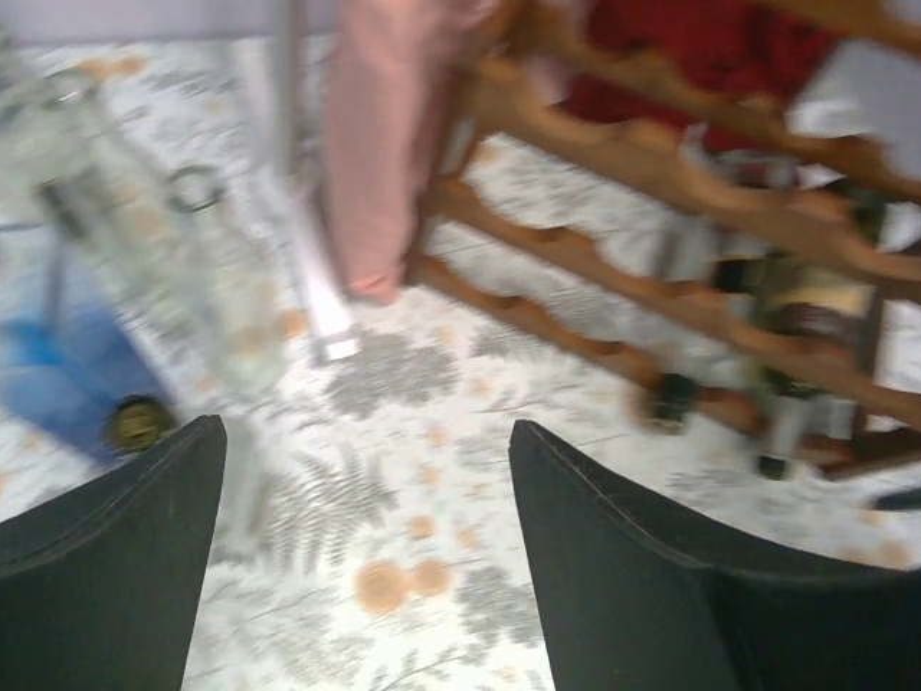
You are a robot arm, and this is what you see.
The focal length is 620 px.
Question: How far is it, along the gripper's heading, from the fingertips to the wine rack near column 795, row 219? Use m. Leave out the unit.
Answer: 0.194

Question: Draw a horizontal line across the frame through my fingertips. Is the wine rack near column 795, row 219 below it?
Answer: no

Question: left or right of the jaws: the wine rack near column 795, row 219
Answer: right

